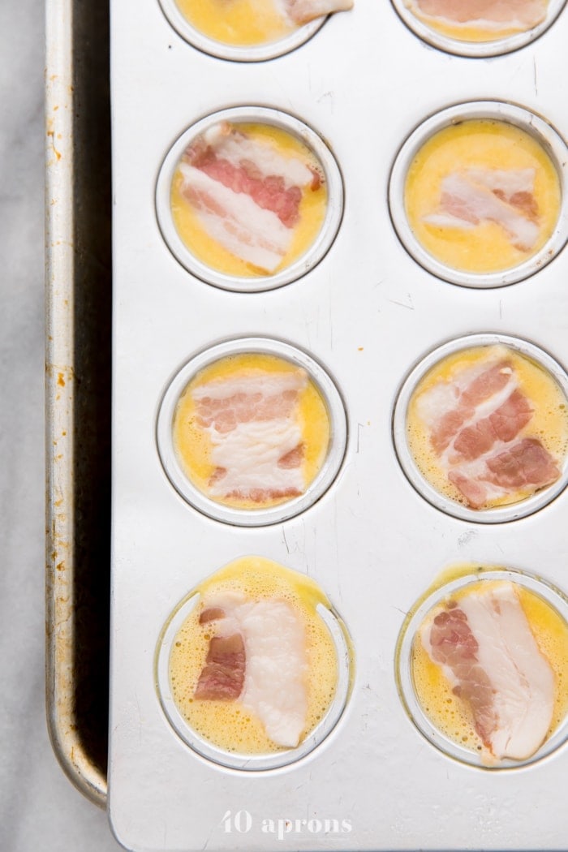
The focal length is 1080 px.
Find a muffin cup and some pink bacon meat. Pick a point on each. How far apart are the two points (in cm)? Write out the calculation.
Muffin cup: pixel (254, 759), depth ≈ 39.8 cm
Pink bacon meat: pixel (495, 668), depth ≈ 40.0 cm
Gap across the image ≈ 9.5 cm
Depth gap = 40.0 - 39.8 = 0.2 cm
Straight-line distance = sqrt(gap across the image^2 + depth gap^2) = sqrt(9.5^2 + 0.2^2) = 9.5 cm
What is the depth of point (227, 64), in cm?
39.7
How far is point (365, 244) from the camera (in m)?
0.399
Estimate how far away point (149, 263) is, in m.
0.399
